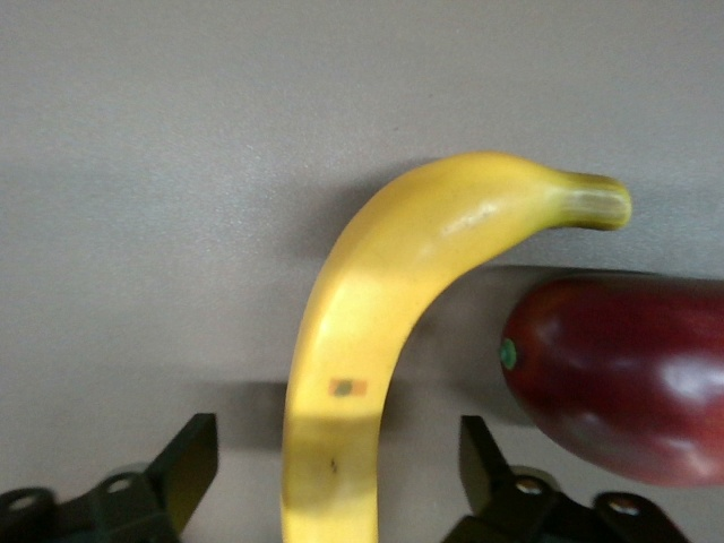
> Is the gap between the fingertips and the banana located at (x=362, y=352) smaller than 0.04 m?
No
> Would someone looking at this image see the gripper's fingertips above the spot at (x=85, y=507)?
Yes
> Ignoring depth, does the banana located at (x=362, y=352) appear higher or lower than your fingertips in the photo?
Higher
